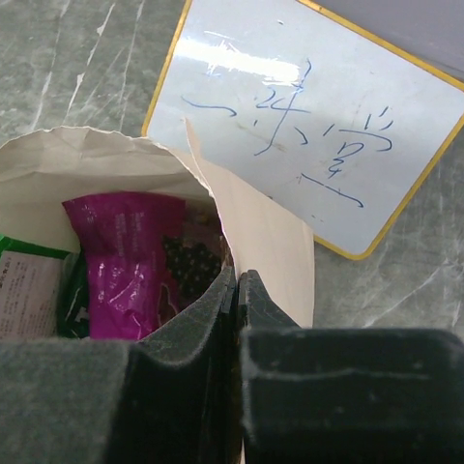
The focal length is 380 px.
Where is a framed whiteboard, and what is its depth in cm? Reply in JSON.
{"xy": [327, 116], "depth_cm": 39.1}
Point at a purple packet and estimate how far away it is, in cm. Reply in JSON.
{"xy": [120, 227], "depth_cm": 29.4}
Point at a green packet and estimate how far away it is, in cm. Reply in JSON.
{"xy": [11, 302], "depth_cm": 25.4}
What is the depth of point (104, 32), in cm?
50.0
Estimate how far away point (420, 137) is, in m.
0.378
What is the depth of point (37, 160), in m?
0.228
